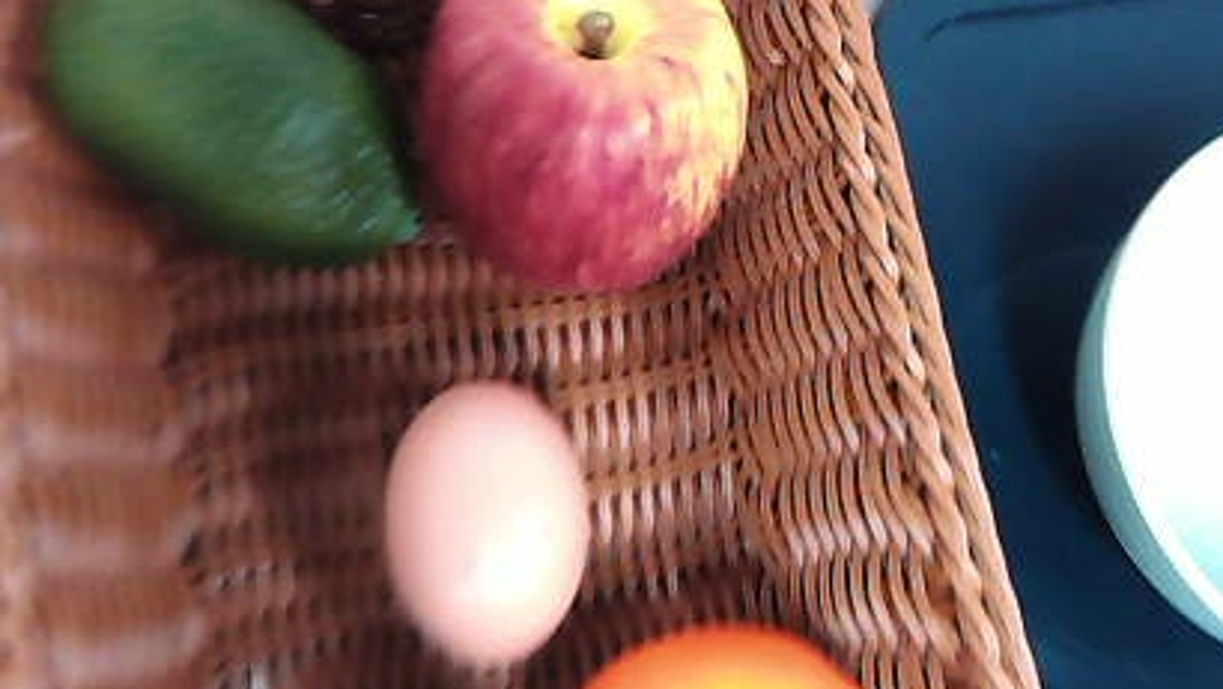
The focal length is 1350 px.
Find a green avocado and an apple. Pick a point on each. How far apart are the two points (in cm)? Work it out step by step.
Green avocado: at (225, 105), depth ≈ 27.3 cm
Apple: at (589, 111), depth ≈ 26.4 cm
Offset across the image ≈ 7.3 cm
Depth offset = 27.3 − 26.4 = 0.9 cm
Straight-line distance = √(offset across the image² + depth offset²) = √(7.3² + 0.9²) = 7.4 cm
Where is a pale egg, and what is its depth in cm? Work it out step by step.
Position in the image: (484, 517)
Edge pixels: (489, 383), (489, 669)
Apparent size = 669 − 383 = 286 px
True size ≈ 6.1 cm
Depth = focal length × true size / apparent size = 1350 × 6.1 / 286 = 28.8 cm
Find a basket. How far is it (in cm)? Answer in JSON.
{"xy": [93, 517], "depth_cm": 27.5}
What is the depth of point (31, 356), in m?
0.266
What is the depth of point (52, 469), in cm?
26.5
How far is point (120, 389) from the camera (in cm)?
29.4
